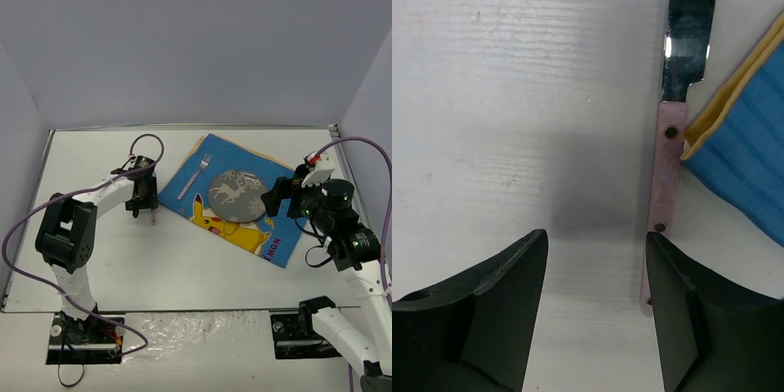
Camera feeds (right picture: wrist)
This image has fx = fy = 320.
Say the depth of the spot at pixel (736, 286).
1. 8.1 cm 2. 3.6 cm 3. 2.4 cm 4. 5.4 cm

1. 8.1 cm

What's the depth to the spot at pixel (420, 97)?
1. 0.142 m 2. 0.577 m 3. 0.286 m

1. 0.142 m

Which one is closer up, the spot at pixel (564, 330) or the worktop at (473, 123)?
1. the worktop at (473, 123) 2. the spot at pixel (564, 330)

1. the worktop at (473, 123)

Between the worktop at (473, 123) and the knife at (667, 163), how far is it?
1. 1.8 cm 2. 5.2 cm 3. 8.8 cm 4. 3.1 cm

3. 8.8 cm

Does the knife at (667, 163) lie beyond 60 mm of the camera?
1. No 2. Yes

2. Yes

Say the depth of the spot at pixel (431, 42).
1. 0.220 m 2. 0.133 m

2. 0.133 m

